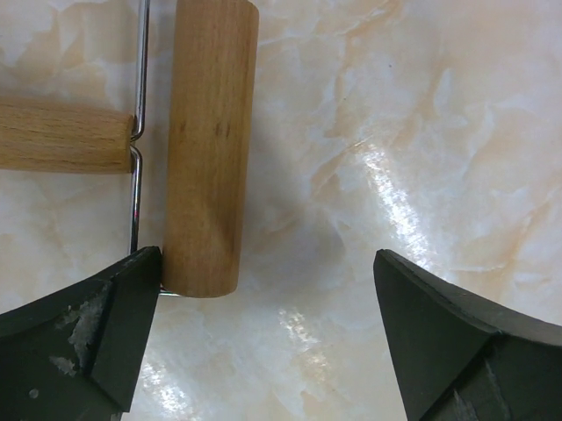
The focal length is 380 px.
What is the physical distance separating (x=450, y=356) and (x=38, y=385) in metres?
0.087

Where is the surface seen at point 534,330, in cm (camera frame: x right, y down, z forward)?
(5.0, 2.4, 7.6)

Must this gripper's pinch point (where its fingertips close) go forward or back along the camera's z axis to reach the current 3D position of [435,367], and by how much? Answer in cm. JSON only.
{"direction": "back", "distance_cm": 5.3}

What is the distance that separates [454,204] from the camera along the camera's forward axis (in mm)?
177

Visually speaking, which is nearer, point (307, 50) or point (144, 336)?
point (144, 336)

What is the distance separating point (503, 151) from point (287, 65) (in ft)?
0.348

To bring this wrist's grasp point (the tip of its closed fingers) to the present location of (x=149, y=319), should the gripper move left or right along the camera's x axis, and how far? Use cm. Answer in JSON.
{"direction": "left", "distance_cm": 4.1}

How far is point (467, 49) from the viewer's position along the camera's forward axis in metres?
0.167

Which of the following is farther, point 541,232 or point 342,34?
point 541,232

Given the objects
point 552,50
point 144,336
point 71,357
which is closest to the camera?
point 71,357

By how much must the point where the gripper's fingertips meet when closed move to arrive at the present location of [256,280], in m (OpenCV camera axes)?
(-0.005, 0.012, 0.019)

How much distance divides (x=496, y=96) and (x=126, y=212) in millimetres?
170

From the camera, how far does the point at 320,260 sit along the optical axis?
171mm

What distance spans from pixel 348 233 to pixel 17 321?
12.9 centimetres

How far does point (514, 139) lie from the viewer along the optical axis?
176mm

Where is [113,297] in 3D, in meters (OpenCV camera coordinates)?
(-0.046, 0.024, 0.101)

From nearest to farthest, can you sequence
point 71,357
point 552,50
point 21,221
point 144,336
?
point 71,357, point 144,336, point 21,221, point 552,50

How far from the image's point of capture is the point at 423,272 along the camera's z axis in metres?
0.117

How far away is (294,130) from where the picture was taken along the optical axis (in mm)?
161

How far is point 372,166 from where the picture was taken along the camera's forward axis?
16.8cm

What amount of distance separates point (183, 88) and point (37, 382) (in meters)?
0.099

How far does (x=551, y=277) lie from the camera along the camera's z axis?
0.622ft

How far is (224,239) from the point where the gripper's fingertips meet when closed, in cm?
1.9

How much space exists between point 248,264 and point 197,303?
1.12 inches

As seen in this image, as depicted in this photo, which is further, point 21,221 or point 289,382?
point 289,382

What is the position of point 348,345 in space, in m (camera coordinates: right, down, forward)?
(0.031, 0.063, 0.179)

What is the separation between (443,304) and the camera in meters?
0.093
